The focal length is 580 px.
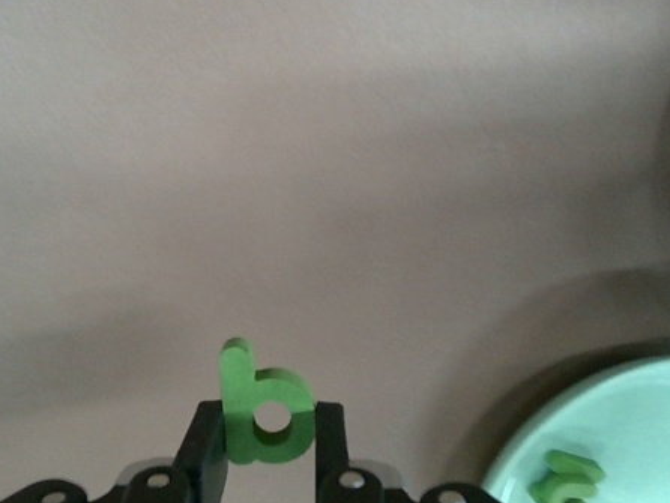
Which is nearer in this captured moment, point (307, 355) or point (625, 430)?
point (307, 355)

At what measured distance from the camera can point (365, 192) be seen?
25.3 cm

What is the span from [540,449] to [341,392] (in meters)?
0.11

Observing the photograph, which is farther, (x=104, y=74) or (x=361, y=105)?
(x=361, y=105)

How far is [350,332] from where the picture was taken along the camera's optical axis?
0.27 metres

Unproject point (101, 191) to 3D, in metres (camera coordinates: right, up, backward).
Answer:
(-0.095, 0.024, -0.232)

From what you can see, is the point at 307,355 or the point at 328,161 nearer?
the point at 328,161

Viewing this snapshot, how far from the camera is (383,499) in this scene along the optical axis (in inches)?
4.61

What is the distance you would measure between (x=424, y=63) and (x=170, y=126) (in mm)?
107

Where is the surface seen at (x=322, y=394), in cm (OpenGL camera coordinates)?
(-0.6, -6.8, -27.8)

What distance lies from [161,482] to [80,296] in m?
0.15

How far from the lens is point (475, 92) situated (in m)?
0.25

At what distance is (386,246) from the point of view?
0.26m

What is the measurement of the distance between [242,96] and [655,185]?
7.71 inches

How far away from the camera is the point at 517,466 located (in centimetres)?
30.3

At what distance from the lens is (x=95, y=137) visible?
22.5cm

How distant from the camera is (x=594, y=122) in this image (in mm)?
264
